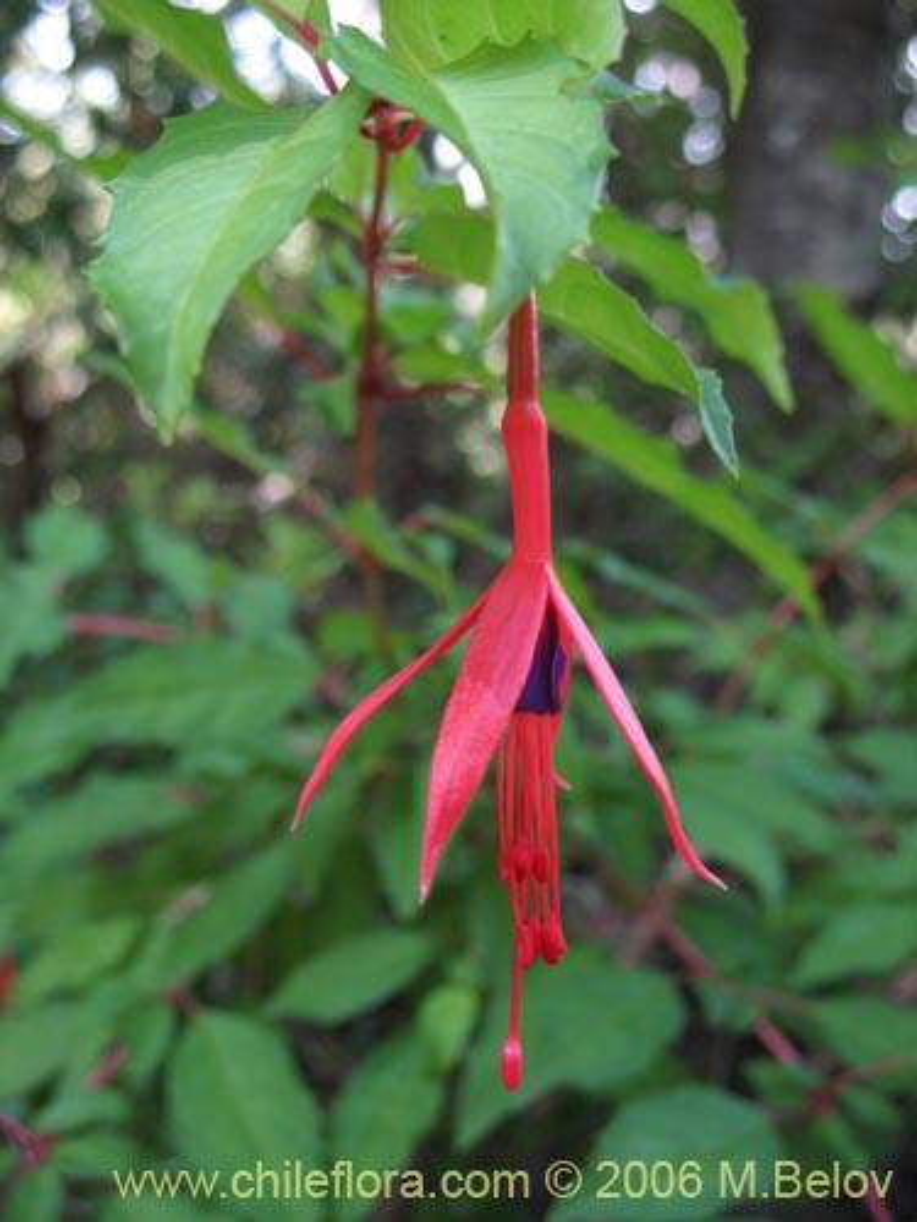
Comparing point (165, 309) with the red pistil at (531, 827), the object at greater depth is the red pistil at (531, 827).
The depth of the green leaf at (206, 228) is 118 mm.
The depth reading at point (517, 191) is 111 mm.
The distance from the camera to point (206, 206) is 120 mm.
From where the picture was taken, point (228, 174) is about 123 mm away.
